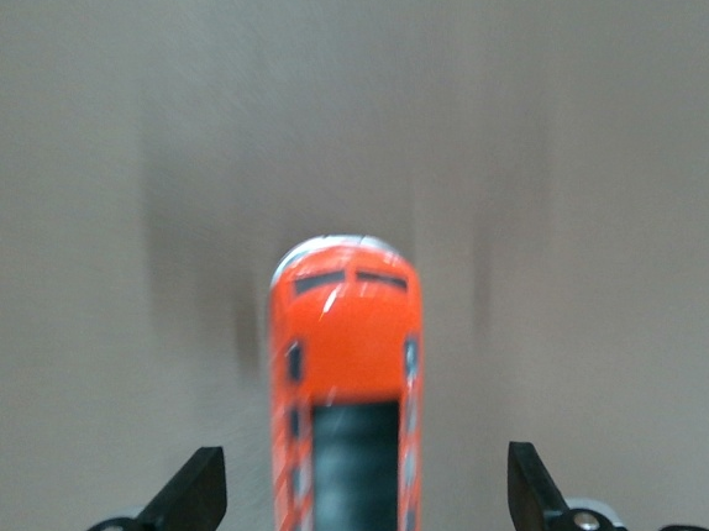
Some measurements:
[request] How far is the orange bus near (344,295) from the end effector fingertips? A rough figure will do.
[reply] approximately 6cm
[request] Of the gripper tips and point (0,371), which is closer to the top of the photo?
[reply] point (0,371)
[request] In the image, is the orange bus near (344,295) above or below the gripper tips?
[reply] above
